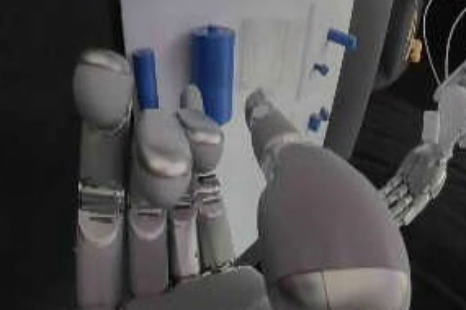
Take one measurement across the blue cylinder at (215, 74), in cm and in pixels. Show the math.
Actual size ≈ 3.0 cm
Endpoints: (192, 74), (233, 74)
Apparent size = 233 − 192 = 41 px
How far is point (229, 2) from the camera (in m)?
0.170
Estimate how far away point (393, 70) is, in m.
1.238
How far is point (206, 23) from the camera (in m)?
0.164
